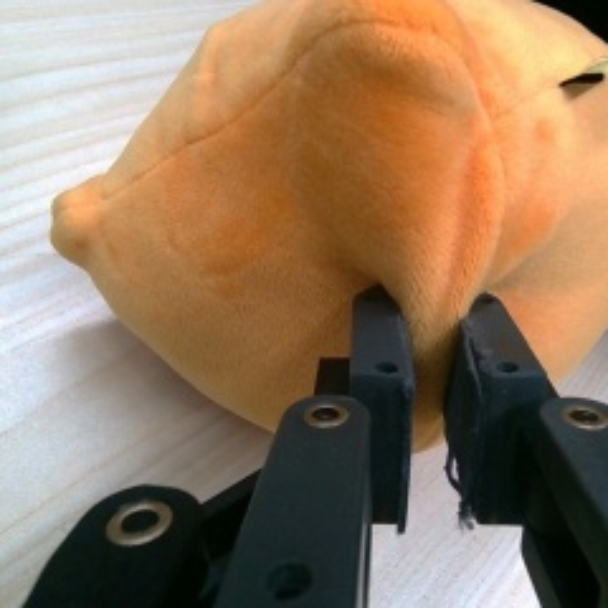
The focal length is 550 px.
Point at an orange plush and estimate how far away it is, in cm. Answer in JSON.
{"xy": [368, 148], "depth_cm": 8.6}
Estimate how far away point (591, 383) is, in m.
0.22
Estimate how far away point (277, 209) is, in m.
0.10
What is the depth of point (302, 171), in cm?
9.3
